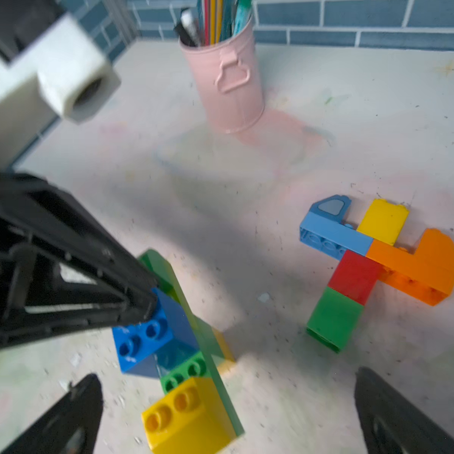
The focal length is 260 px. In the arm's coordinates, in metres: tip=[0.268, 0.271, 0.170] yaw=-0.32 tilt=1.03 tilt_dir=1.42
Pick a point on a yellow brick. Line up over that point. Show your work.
Yellow brick: pixel (186, 423)
Spot straight below the gripper: (271, 393)
Gap right in the image ≈ -0.025 m
Gap up in the image ≈ -0.014 m
Image right, in the arm's axes = (cos(yaw), sin(yaw)) = (cos(-0.32), sin(-0.32)) = (0.949, -0.315)
Image up, in the arm's axes = (-sin(yaw), cos(yaw)) = (0.315, 0.949)
Move = gap right * image right + gap up * image up = -0.025 * (0.949, -0.315) + (-0.014) * (0.315, 0.949) = (-0.028, -0.005) m
Target = tip + move = (0.268, 0.271) + (-0.028, -0.005) = (0.240, 0.266) m
Distance to move = sqrt((-0.028)^2 + (-0.005)^2) = 0.028 m
Already lined up (within 0.02 m)? 0.028 >= 0.02, so no
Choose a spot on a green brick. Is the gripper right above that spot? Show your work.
Green brick: pixel (335, 316)
Spot straight below the gripper: (271, 393)
Gap right in the image ≈ 0.061 m
Gap up in the image ≈ 0.052 m
Image right, in the arm's axes = (cos(yaw), sin(yaw)) = (cos(-0.32), sin(-0.32)) = (0.949, -0.315)
Image up, in the arm's axes = (-sin(yaw), cos(yaw)) = (0.315, 0.949)
Move = gap right * image right + gap up * image up = 0.061 * (0.949, -0.315) + 0.052 * (0.315, 0.949) = (0.074, 0.030) m
Target = tip + move = (0.268, 0.271) + (0.074, 0.030) = (0.342, 0.301) m
Distance to move = sqrt(0.074^2 + 0.030^2) = 0.080 m
Lined up (within 0.02 m)? 0.080 >= 0.02, so no
